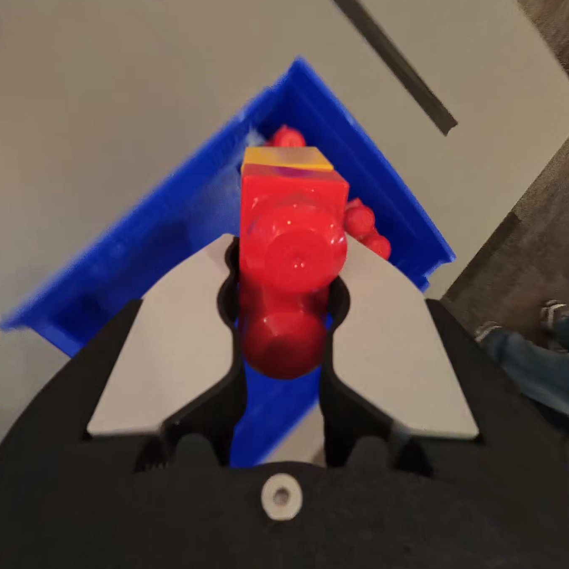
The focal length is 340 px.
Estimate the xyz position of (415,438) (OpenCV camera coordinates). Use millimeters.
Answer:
(24, 27, 63)

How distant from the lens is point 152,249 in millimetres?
329

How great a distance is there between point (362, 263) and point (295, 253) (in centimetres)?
3.2

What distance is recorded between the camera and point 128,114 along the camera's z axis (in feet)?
1.002

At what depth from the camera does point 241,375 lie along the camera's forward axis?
74mm

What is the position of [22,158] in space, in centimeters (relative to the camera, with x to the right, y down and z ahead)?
(-23.1, -11.3, 29.2)

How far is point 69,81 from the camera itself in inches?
11.41

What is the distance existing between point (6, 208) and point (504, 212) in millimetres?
541

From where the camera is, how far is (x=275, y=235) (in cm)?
8.2

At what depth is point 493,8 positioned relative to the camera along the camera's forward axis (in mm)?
372

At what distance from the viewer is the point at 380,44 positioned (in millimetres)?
350

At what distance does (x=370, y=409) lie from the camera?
0.221 ft

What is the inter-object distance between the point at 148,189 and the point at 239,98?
0.419 feet

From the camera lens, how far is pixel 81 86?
29.3 cm

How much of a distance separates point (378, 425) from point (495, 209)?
44.8 centimetres

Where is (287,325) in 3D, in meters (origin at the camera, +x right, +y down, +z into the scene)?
(0.001, 0.011, 0.098)

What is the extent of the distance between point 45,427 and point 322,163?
0.101 metres

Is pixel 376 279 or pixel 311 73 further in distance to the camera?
pixel 311 73

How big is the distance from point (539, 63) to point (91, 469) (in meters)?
0.575
